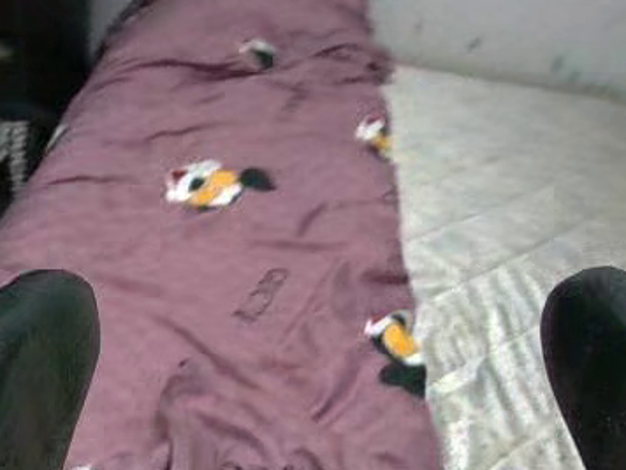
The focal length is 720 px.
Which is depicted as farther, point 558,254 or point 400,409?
point 558,254

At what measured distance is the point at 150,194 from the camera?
0.82m

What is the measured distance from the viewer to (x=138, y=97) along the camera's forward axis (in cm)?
100.7

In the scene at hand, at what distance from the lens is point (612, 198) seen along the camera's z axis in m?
1.08

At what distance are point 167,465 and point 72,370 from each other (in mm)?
347

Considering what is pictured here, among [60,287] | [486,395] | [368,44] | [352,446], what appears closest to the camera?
[60,287]

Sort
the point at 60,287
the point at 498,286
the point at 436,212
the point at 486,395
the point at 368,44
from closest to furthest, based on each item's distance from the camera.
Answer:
1. the point at 60,287
2. the point at 486,395
3. the point at 498,286
4. the point at 436,212
5. the point at 368,44

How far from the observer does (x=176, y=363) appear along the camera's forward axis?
1.897 ft

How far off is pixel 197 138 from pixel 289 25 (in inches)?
16.19

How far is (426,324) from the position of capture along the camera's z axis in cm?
73.2

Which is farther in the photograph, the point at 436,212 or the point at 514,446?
the point at 436,212

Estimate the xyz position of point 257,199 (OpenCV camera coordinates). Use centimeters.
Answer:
(-6.6, -4.0, 84.4)

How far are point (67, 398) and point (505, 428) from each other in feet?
1.92

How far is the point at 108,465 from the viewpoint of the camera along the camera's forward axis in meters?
0.41

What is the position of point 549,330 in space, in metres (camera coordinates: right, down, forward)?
(0.034, 0.014, 0.105)

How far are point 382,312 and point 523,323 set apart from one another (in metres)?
0.17

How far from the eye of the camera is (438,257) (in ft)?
2.78

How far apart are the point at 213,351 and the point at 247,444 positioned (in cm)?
14.2

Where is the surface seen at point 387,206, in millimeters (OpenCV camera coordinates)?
(91, -34, 897)

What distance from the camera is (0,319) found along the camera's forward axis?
76 millimetres

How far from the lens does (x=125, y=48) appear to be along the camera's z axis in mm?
1129

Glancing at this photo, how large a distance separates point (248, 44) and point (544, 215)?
546 mm

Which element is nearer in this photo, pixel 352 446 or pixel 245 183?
pixel 352 446
